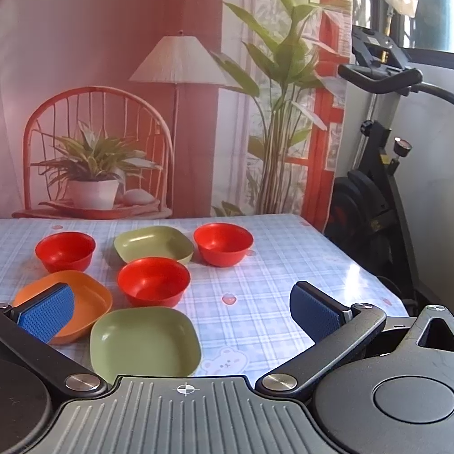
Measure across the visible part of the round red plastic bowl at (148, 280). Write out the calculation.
Actual size ≈ 12.0 cm
Opposite edges: (117, 281), (189, 282)
Size in the image = √((189 − 117)² + (282 − 281)²) = 72 px
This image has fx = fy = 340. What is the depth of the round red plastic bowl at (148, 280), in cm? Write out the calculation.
Distance = focal length × actual size / size in the image = 340 × 12.0 / 72 = 56.7 cm
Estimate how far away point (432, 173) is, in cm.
93.6
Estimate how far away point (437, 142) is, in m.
0.905
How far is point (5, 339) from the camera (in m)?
0.070
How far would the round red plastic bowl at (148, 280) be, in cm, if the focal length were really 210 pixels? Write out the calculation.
Distance = focal length × actual size / size in the image = 210 × 12.0 / 72 = 35.0 cm
